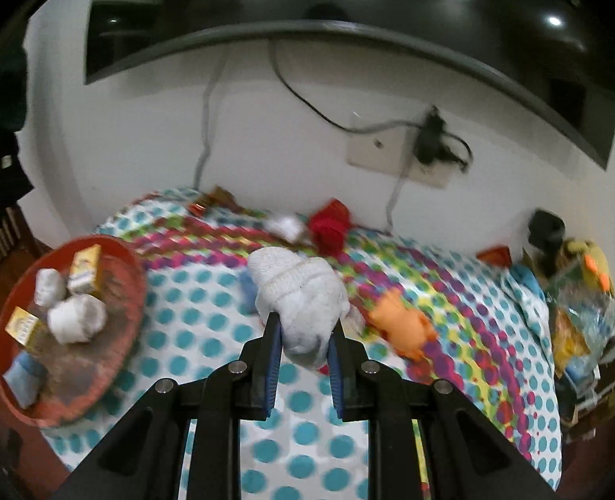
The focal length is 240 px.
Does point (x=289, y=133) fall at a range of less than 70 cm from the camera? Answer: Yes
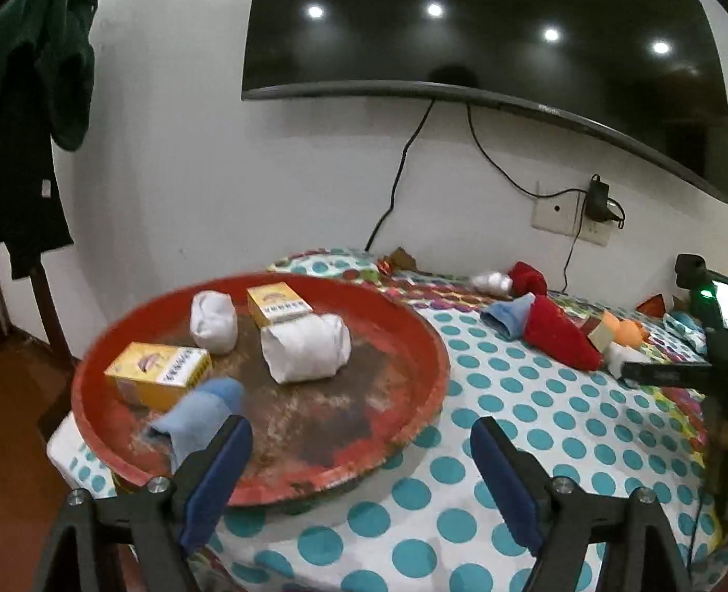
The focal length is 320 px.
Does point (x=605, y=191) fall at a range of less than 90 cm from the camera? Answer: Yes
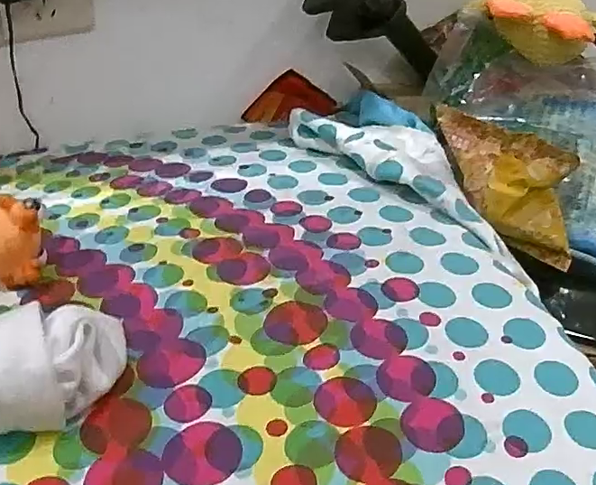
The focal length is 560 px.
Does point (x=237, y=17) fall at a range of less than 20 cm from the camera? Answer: No
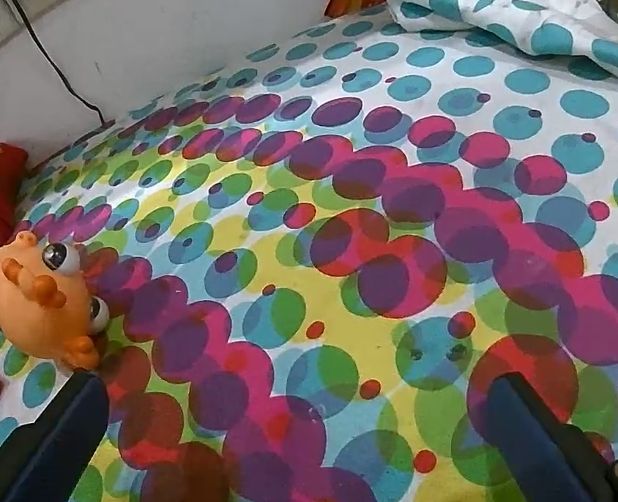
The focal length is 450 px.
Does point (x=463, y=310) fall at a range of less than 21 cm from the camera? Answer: Yes
